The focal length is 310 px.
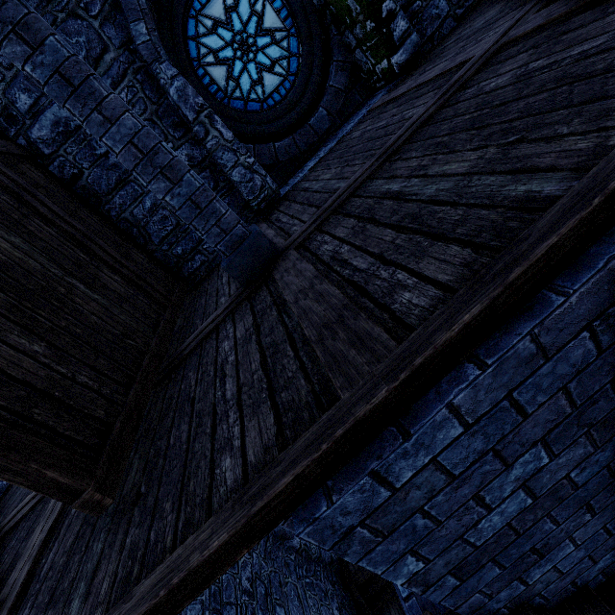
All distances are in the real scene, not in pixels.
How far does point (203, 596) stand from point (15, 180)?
25.8 ft

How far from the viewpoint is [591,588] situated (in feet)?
6.61

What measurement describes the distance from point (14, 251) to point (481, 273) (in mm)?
3652

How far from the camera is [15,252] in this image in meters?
2.75

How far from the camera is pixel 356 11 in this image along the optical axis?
494cm

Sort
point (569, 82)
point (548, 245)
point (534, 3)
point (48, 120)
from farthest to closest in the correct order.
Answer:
1. point (48, 120)
2. point (534, 3)
3. point (569, 82)
4. point (548, 245)

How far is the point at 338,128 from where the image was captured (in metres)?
6.32

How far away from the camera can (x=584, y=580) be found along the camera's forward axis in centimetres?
202

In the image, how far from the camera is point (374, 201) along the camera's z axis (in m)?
2.49

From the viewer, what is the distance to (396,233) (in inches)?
74.4

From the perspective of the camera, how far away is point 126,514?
186cm

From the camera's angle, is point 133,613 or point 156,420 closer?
point 133,613

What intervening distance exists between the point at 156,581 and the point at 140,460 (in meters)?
1.15

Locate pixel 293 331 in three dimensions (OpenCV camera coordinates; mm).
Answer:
(-89, 150, 1956)

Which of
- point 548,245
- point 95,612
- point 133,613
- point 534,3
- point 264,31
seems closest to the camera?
point 548,245

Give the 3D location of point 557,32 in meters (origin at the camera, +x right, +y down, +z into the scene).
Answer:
(1.82, -2.00, 2.24)

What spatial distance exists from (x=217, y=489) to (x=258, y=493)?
13.7 inches

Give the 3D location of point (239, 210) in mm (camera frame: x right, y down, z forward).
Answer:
(-1227, -1749, 5570)

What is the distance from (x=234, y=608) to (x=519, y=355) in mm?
8565

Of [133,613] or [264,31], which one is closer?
[133,613]

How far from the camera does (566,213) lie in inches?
42.3

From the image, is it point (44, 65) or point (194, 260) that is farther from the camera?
point (194, 260)

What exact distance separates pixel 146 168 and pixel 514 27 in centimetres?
365
